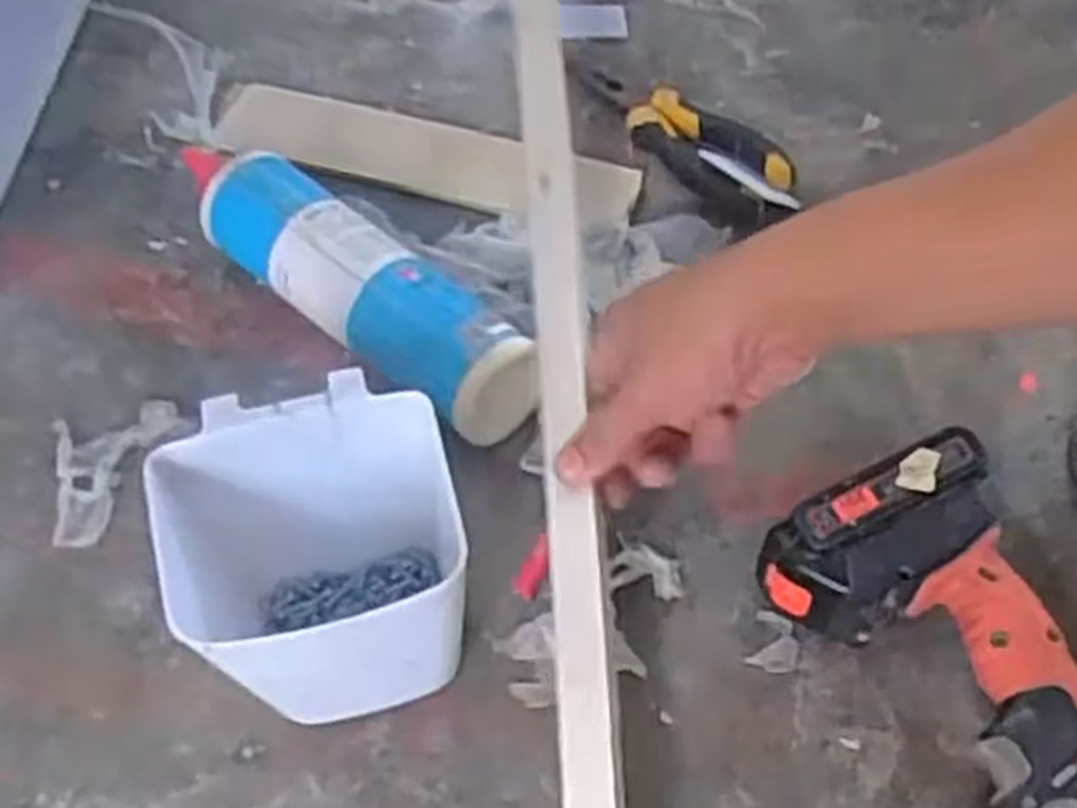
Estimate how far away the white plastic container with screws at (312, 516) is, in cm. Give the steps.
Opposite edges: (332, 371), (332, 722)
True size: about 15.7 cm
Size in pixels = 722 - 371 = 351 px
Focal length: about 1190 px
Depth = focal length * true size / size in pixels = 1190 * 15.7 / 351 = 53.2 cm
